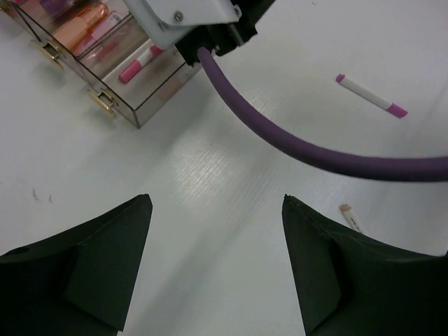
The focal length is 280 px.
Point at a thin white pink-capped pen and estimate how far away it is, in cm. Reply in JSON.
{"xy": [347, 83], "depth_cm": 40.6}
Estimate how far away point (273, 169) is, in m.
0.365
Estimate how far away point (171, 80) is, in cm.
30.5
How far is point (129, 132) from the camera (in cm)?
33.5
